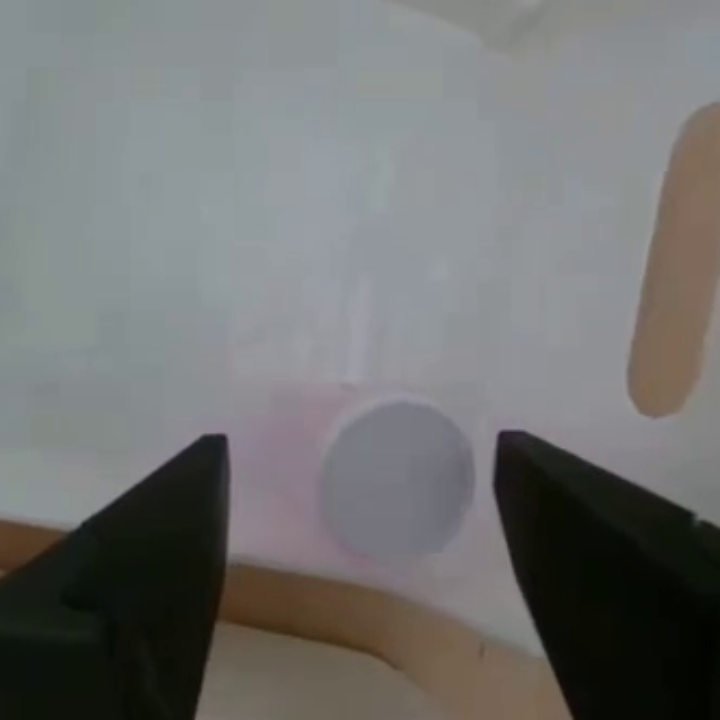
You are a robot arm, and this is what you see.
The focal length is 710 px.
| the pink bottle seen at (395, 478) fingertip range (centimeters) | 0.8 |
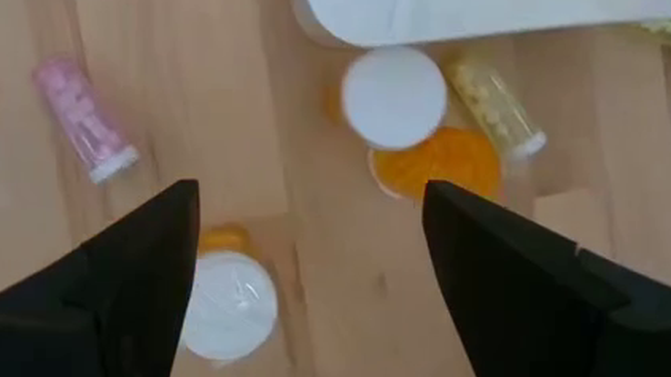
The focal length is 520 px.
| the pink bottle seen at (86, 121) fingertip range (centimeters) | 18.0 |
